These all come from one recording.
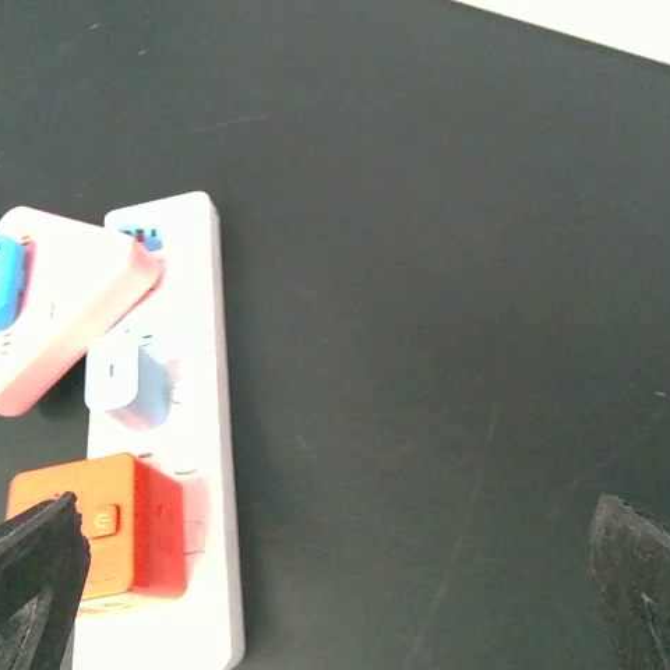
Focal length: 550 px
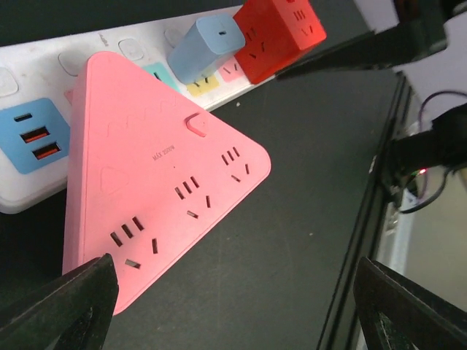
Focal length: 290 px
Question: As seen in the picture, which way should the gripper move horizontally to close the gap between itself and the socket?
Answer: Left

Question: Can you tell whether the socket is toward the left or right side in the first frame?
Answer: Left

